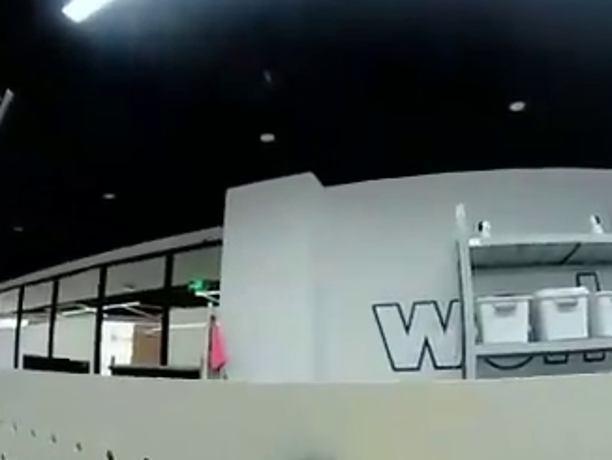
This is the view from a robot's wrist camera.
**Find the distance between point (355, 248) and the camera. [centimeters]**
277.7 cm

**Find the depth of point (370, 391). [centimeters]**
12.0 cm

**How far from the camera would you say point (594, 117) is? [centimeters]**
211.6 cm

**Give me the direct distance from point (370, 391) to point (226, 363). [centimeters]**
273.7 cm

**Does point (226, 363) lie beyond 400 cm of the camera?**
no

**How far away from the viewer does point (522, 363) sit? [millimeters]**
2134 mm

